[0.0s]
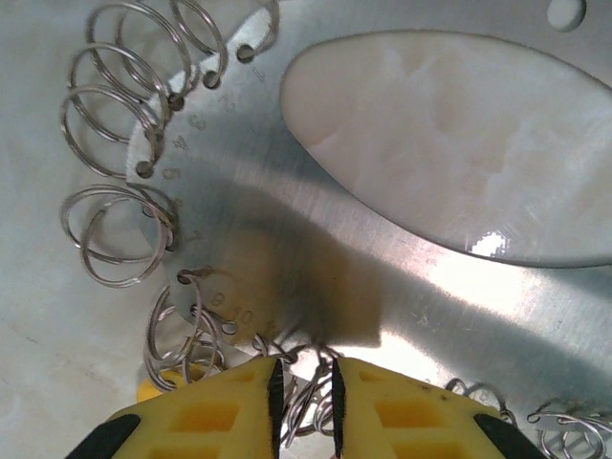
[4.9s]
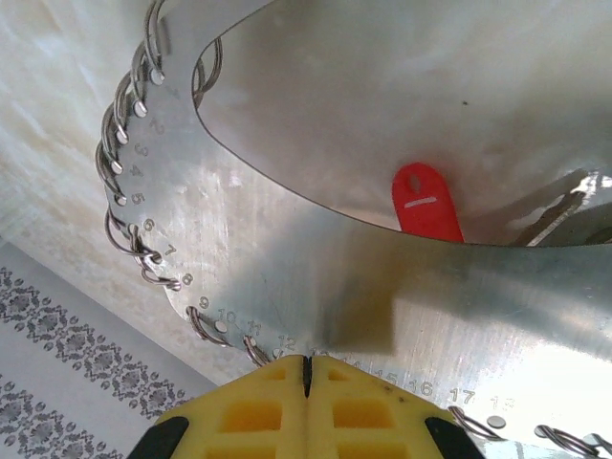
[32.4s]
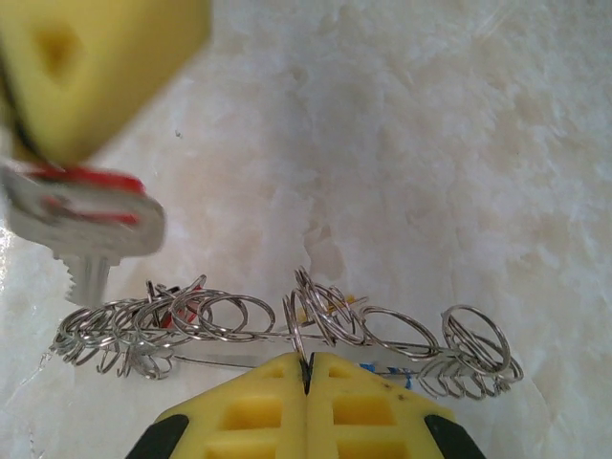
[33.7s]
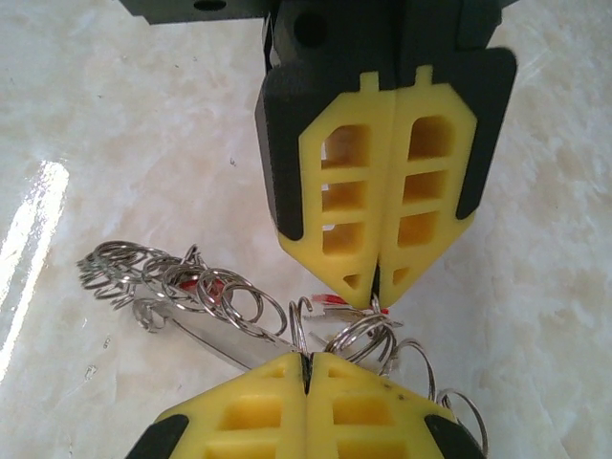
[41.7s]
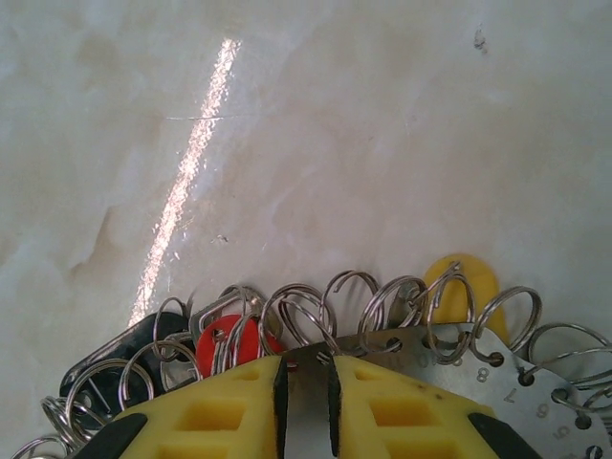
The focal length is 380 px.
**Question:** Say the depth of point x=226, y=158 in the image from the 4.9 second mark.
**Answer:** 9.1 cm

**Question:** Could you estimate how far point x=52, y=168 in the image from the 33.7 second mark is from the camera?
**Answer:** 22.5 cm

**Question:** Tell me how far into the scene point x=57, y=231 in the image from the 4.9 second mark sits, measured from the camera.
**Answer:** 41.2 cm

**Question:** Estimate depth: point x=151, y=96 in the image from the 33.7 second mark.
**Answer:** 26.1 cm

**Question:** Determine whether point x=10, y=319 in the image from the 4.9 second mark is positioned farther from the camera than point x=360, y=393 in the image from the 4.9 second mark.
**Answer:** Yep

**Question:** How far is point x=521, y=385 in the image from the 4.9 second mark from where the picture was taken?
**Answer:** 8.4 cm

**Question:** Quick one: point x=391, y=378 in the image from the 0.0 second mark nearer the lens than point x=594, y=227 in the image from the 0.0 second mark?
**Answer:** Yep

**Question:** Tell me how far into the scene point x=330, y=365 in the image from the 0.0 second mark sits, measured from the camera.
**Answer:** 10.9 cm

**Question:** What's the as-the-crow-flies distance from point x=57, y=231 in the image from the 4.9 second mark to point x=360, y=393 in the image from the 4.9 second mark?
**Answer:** 44.6 cm

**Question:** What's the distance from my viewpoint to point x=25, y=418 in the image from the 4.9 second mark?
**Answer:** 60.9 cm

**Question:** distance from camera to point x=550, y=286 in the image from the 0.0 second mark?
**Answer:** 10.5 cm

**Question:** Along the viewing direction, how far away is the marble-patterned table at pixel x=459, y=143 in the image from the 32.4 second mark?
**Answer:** 33.0 cm

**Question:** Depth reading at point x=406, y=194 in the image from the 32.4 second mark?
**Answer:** 29.5 cm

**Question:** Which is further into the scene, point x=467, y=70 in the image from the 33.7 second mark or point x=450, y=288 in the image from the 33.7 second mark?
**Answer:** Point x=450, y=288 in the image from the 33.7 second mark

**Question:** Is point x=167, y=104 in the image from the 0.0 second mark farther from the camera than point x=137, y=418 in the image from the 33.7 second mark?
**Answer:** Nope

